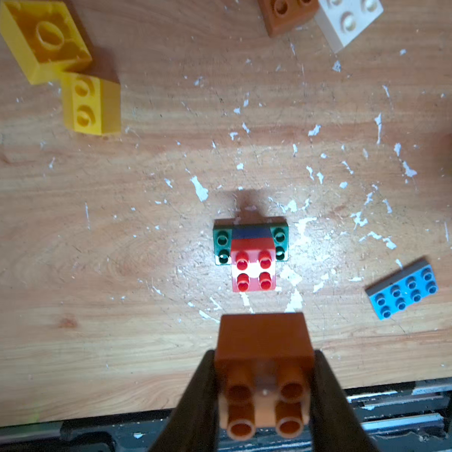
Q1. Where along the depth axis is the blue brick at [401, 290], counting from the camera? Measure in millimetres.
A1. Around 241 millimetres

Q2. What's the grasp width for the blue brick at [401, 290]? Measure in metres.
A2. Around 0.035 metres

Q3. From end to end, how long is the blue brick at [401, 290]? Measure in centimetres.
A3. Around 6.4 centimetres

